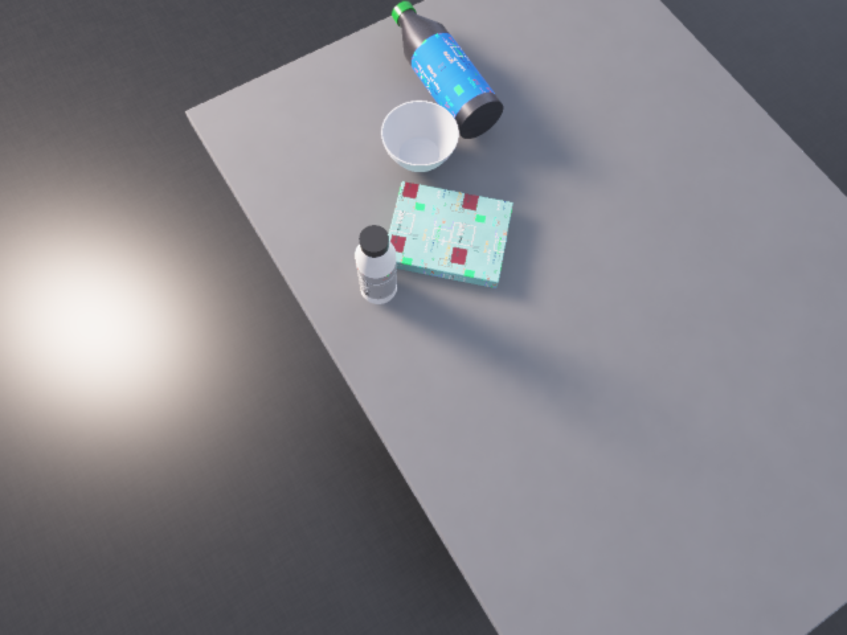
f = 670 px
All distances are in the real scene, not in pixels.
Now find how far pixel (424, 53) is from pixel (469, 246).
Around 0.26 m.
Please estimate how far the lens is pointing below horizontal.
Around 69 degrees.
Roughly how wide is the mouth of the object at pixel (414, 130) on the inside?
Around 0.09 m.
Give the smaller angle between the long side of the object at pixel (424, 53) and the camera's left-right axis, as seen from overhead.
Around 60 degrees.
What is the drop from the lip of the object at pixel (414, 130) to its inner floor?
Around 0.04 m.
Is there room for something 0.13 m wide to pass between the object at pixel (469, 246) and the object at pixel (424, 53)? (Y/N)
N.
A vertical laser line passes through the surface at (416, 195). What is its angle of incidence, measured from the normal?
Around 0 degrees.
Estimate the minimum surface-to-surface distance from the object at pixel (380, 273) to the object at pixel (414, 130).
Around 0.12 m.
